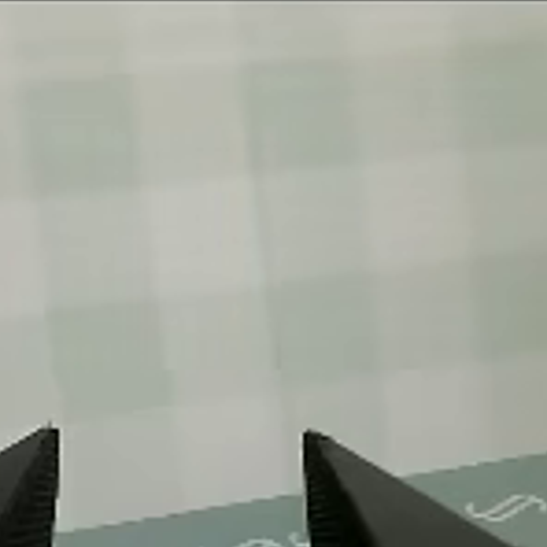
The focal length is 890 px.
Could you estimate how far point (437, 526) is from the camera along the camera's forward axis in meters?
0.089

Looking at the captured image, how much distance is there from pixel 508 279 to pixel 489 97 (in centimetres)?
6.7

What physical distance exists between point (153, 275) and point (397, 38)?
12.2 centimetres

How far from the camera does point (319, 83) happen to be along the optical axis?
32.2 cm

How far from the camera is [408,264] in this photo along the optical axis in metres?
0.330

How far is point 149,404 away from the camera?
31.0cm

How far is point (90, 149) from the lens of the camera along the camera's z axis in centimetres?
30.4

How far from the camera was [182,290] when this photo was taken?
1.023ft

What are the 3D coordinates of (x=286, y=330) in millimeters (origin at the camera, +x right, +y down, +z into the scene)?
(5, 21, 320)

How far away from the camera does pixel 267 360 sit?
319mm

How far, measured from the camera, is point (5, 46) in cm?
29.7

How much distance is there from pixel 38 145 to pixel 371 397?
148mm

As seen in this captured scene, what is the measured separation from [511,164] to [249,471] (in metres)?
0.148

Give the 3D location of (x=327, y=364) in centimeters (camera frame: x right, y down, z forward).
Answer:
(1.9, 3.3, 32.4)

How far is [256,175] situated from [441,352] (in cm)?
9.5

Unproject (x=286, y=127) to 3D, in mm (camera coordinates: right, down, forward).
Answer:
(4, -52, 319)

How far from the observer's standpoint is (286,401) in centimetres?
32.1

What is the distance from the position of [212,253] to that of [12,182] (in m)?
0.073
